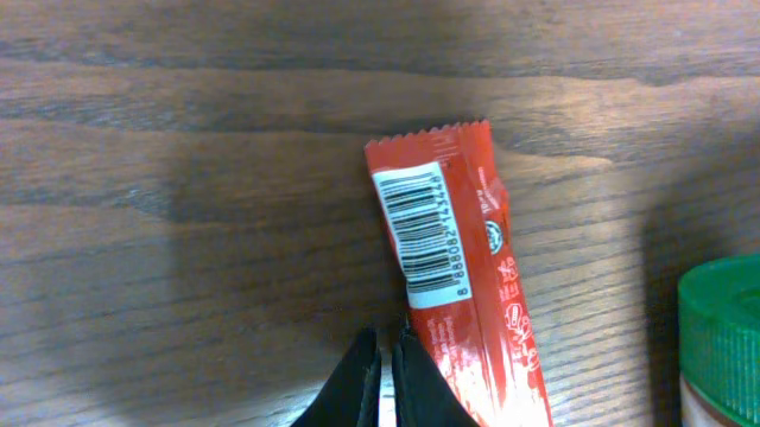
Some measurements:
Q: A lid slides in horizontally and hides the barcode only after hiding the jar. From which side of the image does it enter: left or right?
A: Right
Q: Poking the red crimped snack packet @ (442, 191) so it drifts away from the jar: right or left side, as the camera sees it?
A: Right
